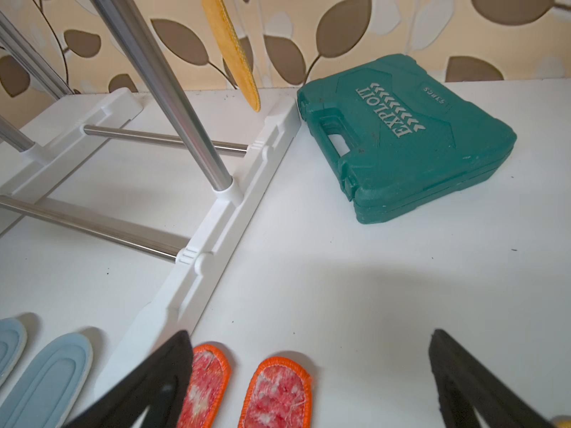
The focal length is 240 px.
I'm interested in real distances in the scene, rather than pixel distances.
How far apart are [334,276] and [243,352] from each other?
11.0 cm

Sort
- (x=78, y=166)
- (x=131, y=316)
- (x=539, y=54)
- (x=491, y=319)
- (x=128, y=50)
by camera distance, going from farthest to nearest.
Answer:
(x=78, y=166)
(x=539, y=54)
(x=131, y=316)
(x=491, y=319)
(x=128, y=50)

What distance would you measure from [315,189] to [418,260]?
0.150m

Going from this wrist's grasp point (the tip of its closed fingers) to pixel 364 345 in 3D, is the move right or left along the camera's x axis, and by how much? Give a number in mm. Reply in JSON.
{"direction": "right", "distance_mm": 62}

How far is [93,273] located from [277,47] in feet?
1.440

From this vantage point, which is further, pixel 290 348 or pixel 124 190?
pixel 124 190

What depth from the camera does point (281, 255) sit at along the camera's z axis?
0.279 m

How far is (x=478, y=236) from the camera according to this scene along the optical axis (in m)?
0.236

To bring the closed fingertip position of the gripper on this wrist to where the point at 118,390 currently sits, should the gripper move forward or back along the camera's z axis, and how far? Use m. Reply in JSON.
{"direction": "back", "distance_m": 0.023}

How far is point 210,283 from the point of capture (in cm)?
26.4

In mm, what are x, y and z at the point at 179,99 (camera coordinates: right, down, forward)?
(-82, -85, 197)

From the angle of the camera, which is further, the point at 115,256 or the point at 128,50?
the point at 115,256

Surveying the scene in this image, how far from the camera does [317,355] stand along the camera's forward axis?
0.704 feet

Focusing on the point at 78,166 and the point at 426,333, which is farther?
the point at 78,166

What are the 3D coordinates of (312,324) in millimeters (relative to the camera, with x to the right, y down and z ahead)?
(27, 99, 230)

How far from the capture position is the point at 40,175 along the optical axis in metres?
0.428

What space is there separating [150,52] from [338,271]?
233 millimetres

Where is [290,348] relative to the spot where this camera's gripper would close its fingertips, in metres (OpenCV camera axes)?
(-0.004, 0.067, 0.128)

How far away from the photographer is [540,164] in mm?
264

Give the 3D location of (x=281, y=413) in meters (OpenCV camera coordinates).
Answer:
(-0.002, 0.148, 0.194)

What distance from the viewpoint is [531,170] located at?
26.3 centimetres

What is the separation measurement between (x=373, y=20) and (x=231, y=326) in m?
0.458

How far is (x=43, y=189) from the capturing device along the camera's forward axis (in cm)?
43.5

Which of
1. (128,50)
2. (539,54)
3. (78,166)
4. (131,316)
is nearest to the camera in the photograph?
(128,50)

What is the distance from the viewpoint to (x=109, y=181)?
0.429m

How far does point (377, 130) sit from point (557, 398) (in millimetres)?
266

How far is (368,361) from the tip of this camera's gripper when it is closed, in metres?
0.142
